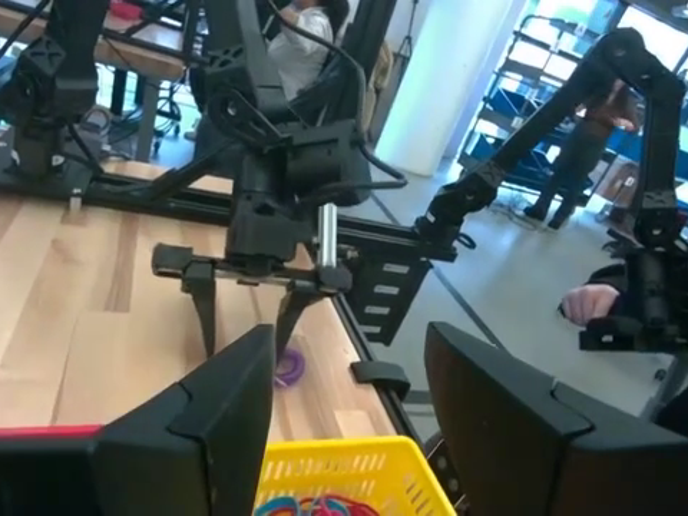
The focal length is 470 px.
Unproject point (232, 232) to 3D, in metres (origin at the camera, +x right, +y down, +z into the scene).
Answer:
(-0.094, -0.021, 0.387)

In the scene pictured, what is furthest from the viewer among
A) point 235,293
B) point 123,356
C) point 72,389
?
point 235,293

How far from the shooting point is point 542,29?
174.13 inches

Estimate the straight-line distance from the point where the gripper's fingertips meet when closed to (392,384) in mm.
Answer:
377

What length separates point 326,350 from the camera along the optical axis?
48.7cm

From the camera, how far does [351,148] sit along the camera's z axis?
16.16 inches

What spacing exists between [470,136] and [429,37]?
41.18 inches

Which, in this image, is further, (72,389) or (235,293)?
(235,293)

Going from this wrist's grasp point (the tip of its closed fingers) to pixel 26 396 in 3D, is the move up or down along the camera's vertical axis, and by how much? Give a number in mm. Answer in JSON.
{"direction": "down", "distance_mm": 80}

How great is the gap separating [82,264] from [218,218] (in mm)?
211

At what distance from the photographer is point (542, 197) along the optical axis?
4.471 metres

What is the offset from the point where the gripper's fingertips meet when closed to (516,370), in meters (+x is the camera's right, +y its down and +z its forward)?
(0.026, -0.001, -0.029)

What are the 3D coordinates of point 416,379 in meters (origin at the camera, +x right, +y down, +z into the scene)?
(0.295, 0.499, 1.929)

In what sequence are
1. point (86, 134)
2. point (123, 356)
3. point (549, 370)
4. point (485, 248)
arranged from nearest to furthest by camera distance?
point (123, 356) < point (86, 134) < point (549, 370) < point (485, 248)

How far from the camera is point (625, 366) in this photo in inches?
105.33

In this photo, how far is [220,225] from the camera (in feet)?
2.124

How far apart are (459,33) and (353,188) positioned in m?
4.024

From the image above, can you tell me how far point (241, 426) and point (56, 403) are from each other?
0.324 m

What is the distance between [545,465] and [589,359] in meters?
2.903

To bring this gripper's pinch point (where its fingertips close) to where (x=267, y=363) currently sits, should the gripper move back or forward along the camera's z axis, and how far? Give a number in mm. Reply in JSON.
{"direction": "back", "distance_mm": 20}

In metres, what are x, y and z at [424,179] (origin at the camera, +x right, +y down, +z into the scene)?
(0.741, -0.723, 4.366)

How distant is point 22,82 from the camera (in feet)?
1.574

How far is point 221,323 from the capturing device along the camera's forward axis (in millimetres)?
467

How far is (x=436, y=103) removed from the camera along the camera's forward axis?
4.135 meters

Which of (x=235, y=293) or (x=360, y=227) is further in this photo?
(x=360, y=227)

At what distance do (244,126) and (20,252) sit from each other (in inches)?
10.59

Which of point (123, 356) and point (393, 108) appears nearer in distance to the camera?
point (123, 356)
